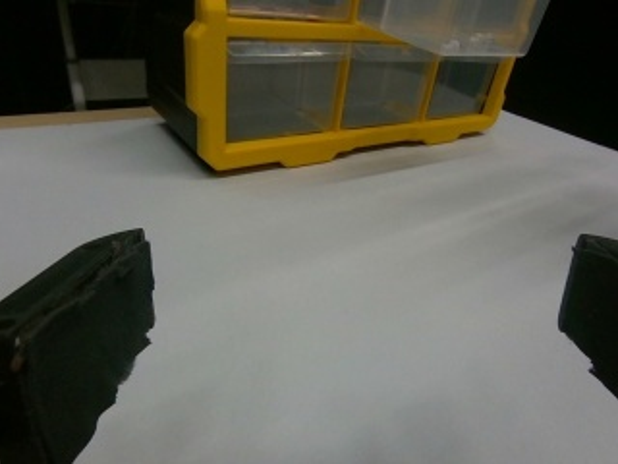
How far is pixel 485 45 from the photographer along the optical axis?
32.1 cm

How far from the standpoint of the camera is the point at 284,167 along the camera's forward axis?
38.2 centimetres

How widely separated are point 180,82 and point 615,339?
0.339m

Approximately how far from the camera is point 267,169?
1.226 ft

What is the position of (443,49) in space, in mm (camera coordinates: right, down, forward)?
(97, -131, 299)

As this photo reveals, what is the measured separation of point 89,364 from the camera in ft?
0.226

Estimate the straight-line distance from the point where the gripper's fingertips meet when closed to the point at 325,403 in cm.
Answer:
9.8

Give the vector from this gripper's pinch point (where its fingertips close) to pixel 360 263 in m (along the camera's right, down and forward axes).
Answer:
(0.022, 0.013, 0.161)

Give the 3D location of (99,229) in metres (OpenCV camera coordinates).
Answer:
(-0.135, -0.002, 0.271)

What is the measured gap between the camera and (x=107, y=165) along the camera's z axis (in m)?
0.344

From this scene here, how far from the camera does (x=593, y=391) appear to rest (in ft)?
0.682

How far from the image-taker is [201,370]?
0.190 meters

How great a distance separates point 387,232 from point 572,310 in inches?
8.66

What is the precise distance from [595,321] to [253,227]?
0.765ft

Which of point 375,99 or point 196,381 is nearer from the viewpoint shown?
point 196,381

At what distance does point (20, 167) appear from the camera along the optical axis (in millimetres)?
323

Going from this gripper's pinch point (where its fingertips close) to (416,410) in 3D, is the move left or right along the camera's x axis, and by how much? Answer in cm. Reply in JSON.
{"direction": "right", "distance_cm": 3.6}

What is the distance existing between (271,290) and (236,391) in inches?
2.73

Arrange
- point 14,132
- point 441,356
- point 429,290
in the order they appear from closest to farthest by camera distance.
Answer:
point 441,356
point 429,290
point 14,132

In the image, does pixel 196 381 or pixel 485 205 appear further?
pixel 485 205

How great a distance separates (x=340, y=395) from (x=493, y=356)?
90 mm

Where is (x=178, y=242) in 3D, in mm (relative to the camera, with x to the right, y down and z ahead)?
(-83, 7, 268)

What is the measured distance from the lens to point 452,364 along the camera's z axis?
8.31 inches

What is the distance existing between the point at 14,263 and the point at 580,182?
0.503m

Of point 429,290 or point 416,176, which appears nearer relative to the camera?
point 429,290

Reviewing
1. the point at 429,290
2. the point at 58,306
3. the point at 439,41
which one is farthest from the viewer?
the point at 439,41

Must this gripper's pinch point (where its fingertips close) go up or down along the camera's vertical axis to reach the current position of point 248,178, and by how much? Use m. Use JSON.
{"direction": "up", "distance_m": 0.052}
